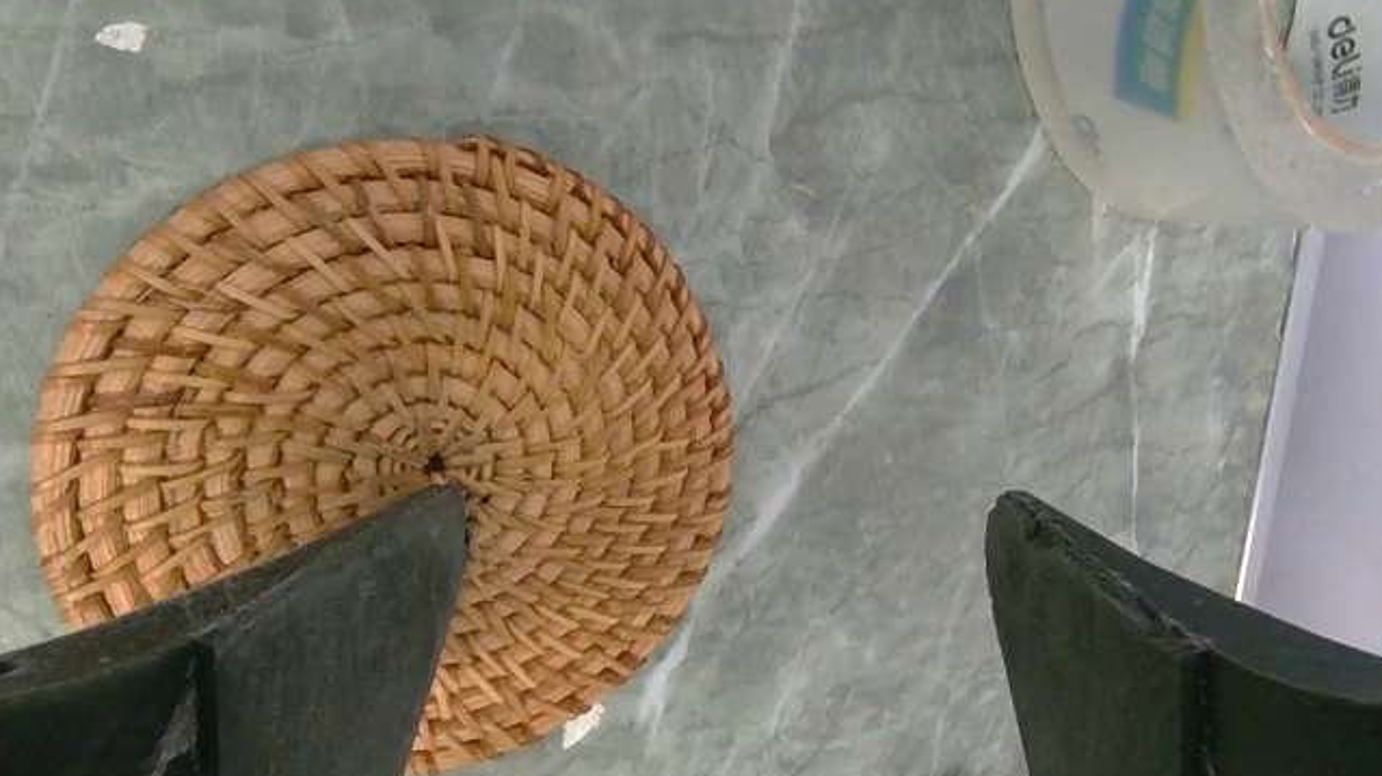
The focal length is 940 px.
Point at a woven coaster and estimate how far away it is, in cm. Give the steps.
Pixel: (405, 318)
Opposite edges: (92, 297), (706, 564)
Size in pixels = sqrt((706 - 92)^2 + (564 - 297)^2) = 670 px
Physical size ≈ 10.6 cm
Distance from the camera = focal length * physical size / size in pixels = 940 * 10.6 / 670 = 14.9 cm
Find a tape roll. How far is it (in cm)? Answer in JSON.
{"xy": [1270, 20], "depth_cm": 16.5}
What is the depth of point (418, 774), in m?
0.17
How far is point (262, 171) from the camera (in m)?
0.13
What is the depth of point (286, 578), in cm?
10.2
